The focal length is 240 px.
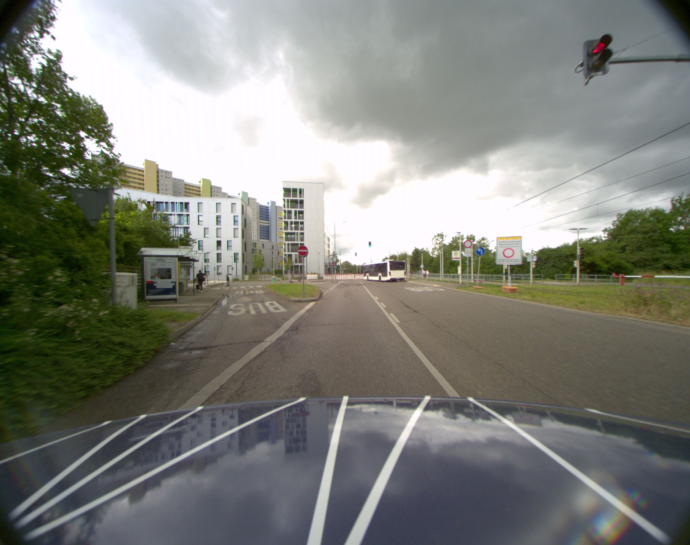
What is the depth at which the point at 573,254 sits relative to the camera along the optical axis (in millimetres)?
34508

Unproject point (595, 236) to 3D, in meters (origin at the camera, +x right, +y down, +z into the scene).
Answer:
(48.82, -7.66, 47.44)

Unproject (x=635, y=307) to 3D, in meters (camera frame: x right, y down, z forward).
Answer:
(8.07, 0.89, 6.76)

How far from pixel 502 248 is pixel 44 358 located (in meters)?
16.9

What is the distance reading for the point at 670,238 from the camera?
38.2 m

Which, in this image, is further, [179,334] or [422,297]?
[422,297]

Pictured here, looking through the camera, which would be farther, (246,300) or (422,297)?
(246,300)

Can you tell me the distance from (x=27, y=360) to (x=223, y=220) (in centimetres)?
5836

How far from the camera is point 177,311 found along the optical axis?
9944 mm

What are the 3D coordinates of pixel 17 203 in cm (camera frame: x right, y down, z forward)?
(-563, -123, 414)

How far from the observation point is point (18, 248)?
4.32m

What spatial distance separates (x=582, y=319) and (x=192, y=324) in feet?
39.3

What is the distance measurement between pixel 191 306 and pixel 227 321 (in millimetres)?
4180

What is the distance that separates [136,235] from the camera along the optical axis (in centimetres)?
1349

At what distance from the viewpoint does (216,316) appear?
32.0 ft

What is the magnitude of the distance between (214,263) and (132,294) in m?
53.0

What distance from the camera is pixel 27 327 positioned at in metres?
2.82

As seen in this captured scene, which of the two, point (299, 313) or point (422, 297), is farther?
point (422, 297)

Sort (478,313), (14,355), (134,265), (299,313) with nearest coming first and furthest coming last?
(14,355) → (478,313) → (299,313) → (134,265)

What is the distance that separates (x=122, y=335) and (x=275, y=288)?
19150mm

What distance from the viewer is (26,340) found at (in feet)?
9.39

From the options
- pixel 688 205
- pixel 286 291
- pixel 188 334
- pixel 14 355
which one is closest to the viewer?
pixel 14 355

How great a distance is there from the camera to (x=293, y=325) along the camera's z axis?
780 centimetres
